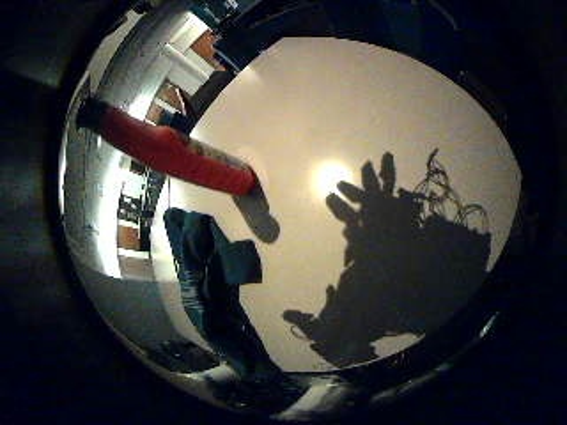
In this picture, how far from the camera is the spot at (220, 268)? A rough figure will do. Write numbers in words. Fifteen centimetres
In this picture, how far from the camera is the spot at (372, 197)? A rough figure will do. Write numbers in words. Thirteen centimetres
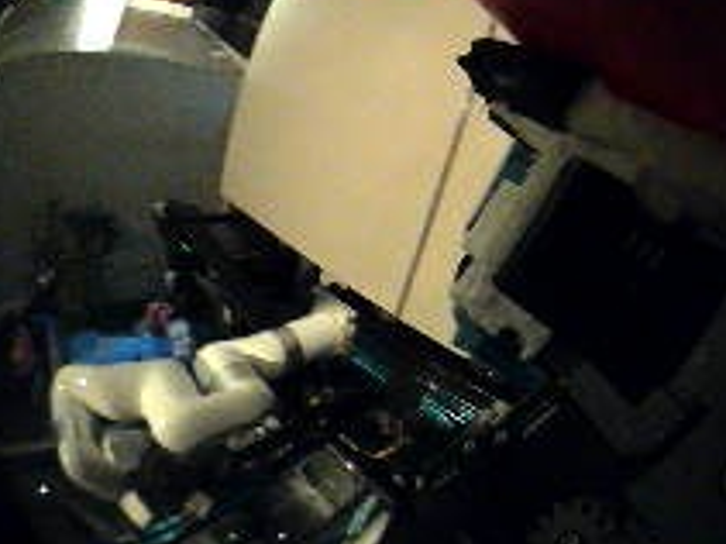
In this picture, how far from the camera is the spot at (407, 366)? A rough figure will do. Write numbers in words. Fifty-four centimetres
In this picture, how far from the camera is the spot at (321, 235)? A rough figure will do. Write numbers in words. Fifty-six centimetres
